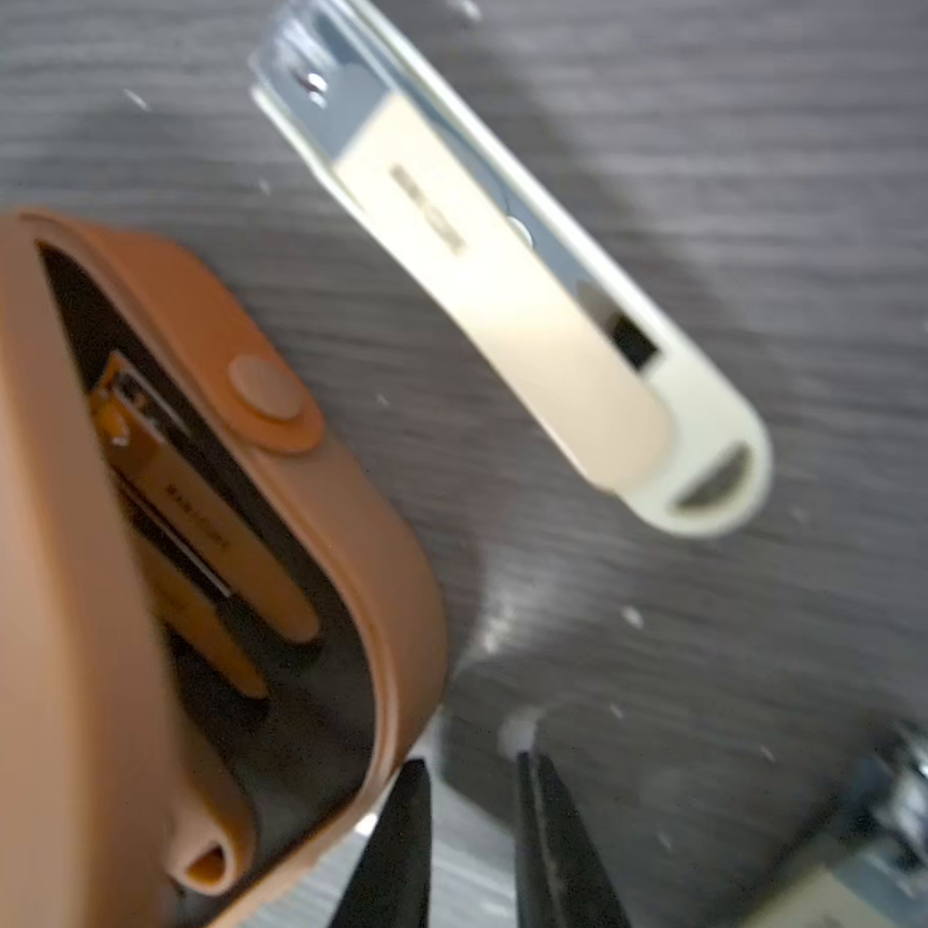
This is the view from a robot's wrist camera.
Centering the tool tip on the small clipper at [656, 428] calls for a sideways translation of 1.8 centimetres to the right.
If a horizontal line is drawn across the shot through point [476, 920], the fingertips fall above it.
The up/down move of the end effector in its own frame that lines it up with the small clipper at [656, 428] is 5.7 centimetres up.
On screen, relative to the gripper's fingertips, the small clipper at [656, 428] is higher.
